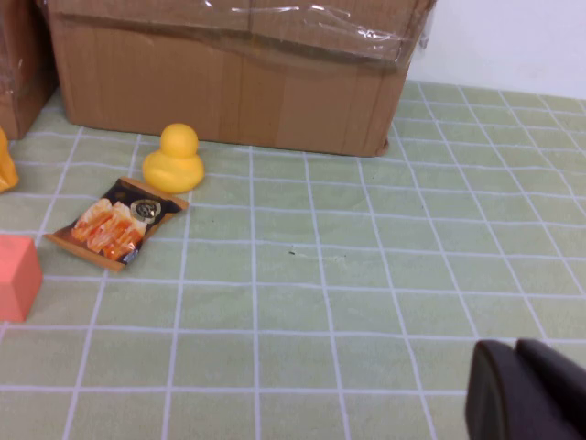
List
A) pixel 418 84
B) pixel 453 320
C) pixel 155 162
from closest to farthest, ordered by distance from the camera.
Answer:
pixel 453 320 → pixel 155 162 → pixel 418 84

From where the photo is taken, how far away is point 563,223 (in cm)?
47.1

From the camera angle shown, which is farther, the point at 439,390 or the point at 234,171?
the point at 234,171

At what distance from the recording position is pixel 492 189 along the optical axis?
19.50 inches

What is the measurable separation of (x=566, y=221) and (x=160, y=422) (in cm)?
36.8

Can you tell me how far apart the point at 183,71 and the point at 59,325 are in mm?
222

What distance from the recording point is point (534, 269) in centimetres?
42.1

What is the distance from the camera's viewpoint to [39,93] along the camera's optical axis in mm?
480

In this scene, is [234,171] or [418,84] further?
[418,84]

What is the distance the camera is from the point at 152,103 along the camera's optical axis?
0.463 m

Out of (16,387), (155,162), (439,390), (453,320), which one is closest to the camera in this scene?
(16,387)

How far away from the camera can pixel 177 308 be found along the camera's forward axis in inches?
13.69

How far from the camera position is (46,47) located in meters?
0.486

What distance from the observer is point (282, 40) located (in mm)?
417

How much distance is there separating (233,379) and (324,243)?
13.5 centimetres

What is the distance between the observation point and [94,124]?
47.8 cm

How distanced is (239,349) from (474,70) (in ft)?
1.523

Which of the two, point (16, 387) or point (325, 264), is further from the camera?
point (325, 264)

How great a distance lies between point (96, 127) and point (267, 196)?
16.5 cm

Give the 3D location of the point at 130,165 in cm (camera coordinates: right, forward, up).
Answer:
(-12.9, 44.9, 5.5)

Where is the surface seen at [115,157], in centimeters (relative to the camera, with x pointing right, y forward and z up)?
(-14.3, 45.5, 6.3)

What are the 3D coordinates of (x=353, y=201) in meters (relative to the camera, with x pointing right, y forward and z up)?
(0.052, 0.455, 0.027)

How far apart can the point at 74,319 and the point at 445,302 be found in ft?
0.787
